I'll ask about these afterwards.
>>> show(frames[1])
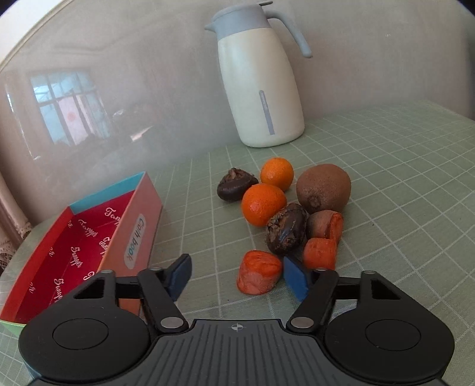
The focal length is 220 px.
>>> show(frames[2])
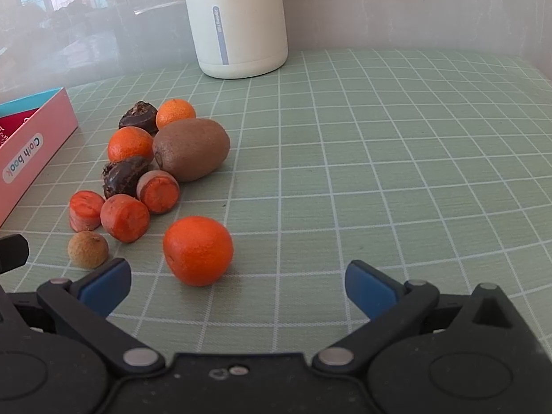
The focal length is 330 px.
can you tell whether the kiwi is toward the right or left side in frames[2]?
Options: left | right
left
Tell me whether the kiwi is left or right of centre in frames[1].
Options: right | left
right
